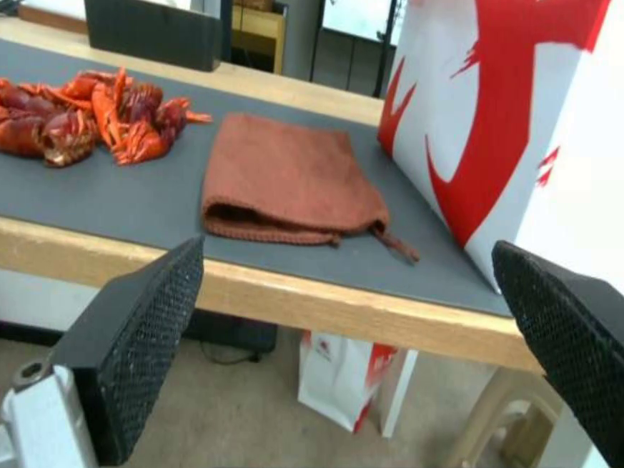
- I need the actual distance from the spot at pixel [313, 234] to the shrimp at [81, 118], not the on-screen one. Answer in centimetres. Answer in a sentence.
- The vector from the spot at pixel [313, 234] to the shrimp at [81, 118] has a length of 20.2 cm.
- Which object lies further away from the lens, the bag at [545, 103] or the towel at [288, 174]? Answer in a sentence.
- Seen from the camera, of the bag at [545, 103] and the towel at [288, 174] the further one is the towel.
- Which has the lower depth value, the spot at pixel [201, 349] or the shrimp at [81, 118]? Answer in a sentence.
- The nearer to the camera, of the spot at pixel [201, 349] and the shrimp at [81, 118], is the shrimp at [81, 118].
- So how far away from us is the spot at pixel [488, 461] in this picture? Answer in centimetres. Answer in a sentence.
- The camera sees the spot at pixel [488, 461] at a depth of 108.5 cm.
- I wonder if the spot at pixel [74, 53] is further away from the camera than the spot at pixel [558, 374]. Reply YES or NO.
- YES
